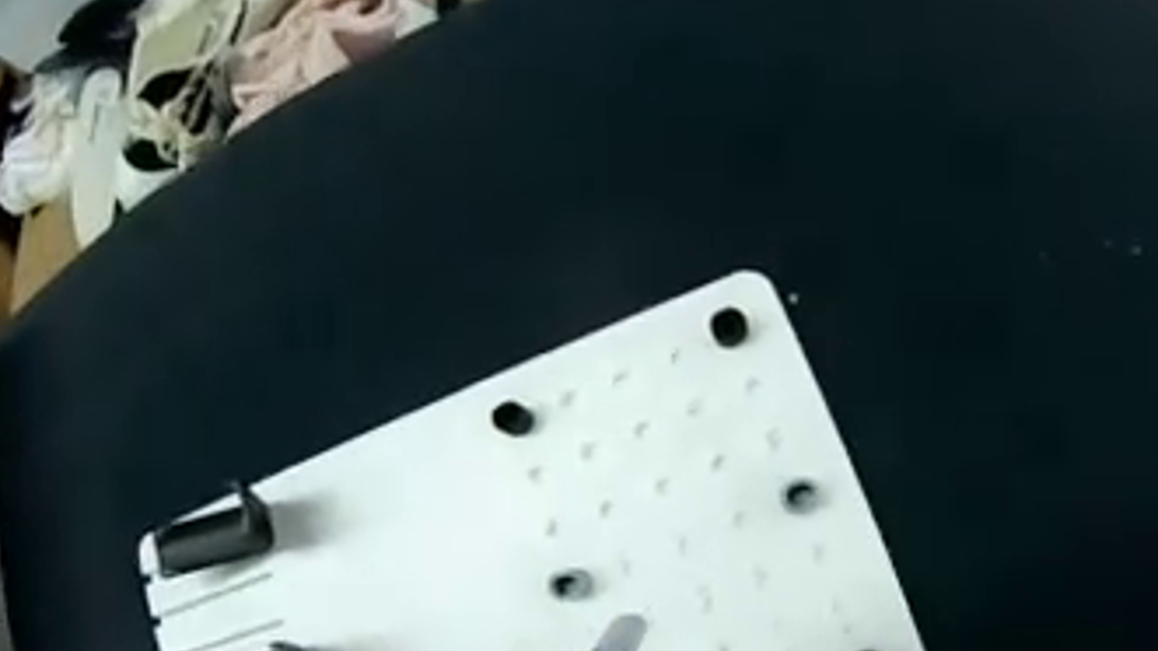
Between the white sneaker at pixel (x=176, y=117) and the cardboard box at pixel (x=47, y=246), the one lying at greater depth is the cardboard box.
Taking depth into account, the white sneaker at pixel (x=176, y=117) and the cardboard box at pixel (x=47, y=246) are 31.4cm apart.
